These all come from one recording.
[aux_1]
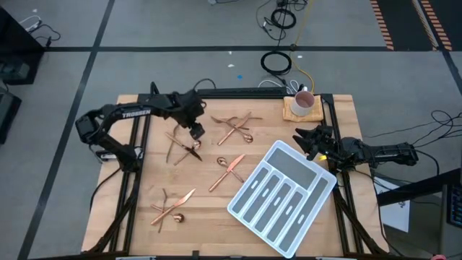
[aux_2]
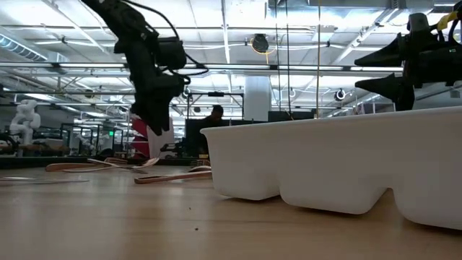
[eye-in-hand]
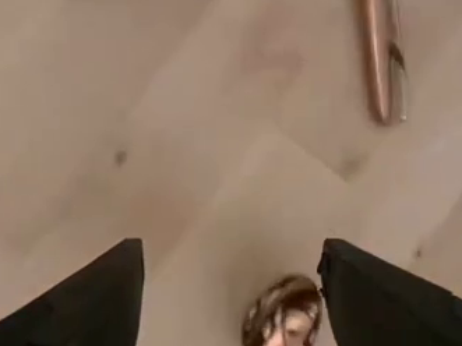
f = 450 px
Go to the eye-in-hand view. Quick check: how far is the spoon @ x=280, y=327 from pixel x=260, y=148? 3.0 inches
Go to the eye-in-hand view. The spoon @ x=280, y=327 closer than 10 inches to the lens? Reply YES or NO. YES
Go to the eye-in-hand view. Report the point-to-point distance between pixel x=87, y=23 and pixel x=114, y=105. 1.3 inches
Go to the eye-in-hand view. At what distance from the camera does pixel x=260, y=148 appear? 7.5 inches
